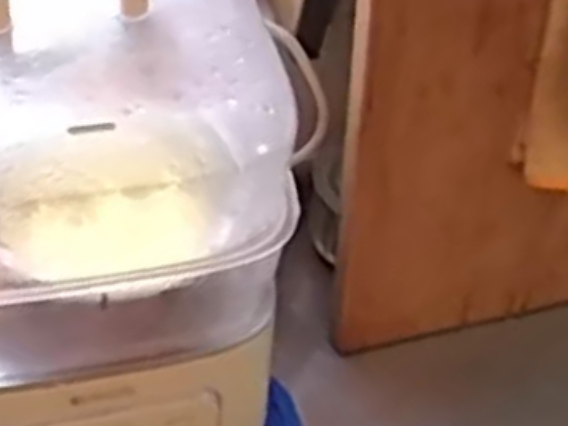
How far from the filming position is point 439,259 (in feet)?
2.666

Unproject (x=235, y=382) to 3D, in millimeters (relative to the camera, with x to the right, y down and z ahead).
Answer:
(-28, 96, 635)

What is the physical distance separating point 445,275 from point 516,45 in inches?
7.26

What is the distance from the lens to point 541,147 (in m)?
0.763

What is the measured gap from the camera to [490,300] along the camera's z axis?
85.5 centimetres

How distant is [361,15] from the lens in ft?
2.273

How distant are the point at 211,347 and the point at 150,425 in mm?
56

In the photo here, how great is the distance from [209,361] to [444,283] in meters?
0.264

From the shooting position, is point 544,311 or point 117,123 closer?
point 117,123

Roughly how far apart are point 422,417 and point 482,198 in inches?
6.48

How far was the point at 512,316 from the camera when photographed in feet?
2.855

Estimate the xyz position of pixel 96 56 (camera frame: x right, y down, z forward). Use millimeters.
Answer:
(-91, -76, 528)

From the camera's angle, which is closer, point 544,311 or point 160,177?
point 160,177

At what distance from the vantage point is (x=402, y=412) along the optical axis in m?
0.822

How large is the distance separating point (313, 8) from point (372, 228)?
0.158m

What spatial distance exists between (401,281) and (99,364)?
290 millimetres

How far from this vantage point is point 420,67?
2.342 feet

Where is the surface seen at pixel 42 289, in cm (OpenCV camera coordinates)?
(-11.8, 3.7, 53.3)

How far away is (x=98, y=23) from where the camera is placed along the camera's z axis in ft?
1.783

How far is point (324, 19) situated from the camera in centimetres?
73.4
